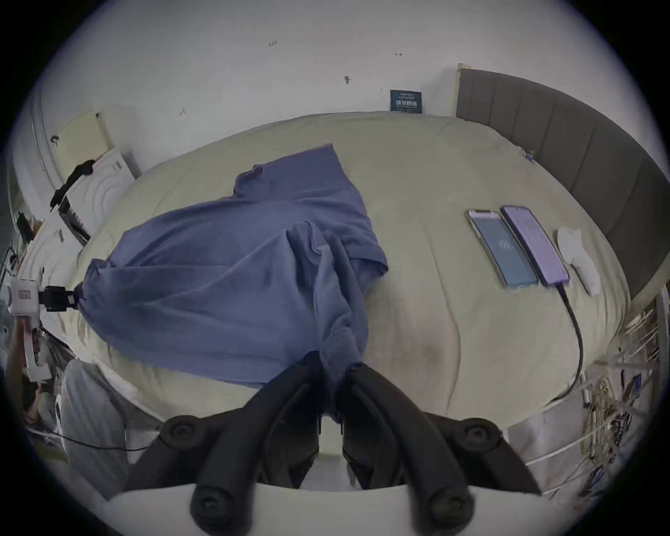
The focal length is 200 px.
deeper of the point at (402, 182) and the point at (444, 326) ... point at (402, 182)
the point at (369, 250) distance to camera (cm) ... 19.5
closer to viewer the point at (191, 366) vs the point at (467, 246) ... point at (191, 366)
the point at (467, 246) distance from the point at (395, 371) (cm) ... 18.2
front-most of the point at (395, 371), the point at (422, 244) ... point at (395, 371)
